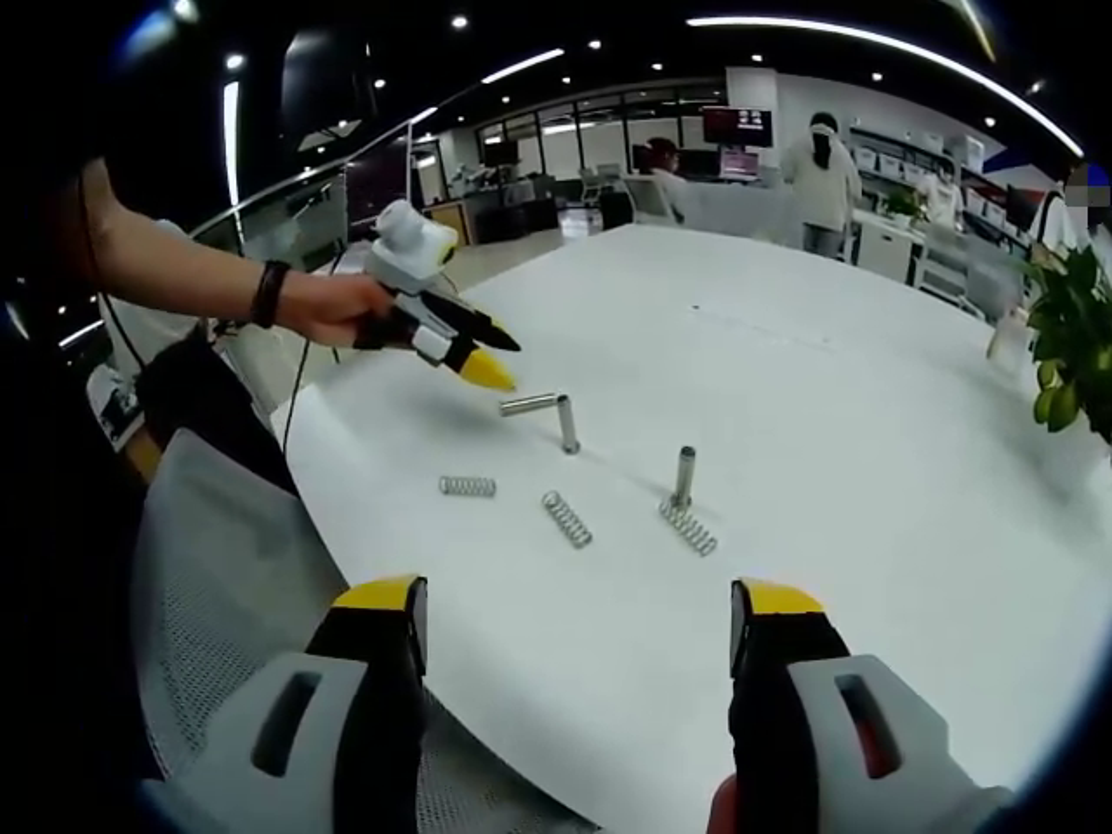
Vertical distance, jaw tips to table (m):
0.11
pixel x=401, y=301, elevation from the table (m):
0.15
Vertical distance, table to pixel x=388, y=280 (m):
0.17
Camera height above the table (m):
0.24
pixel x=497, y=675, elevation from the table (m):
0.00
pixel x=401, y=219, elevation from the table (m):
0.22
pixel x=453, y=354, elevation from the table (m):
0.10
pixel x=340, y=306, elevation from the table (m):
0.17
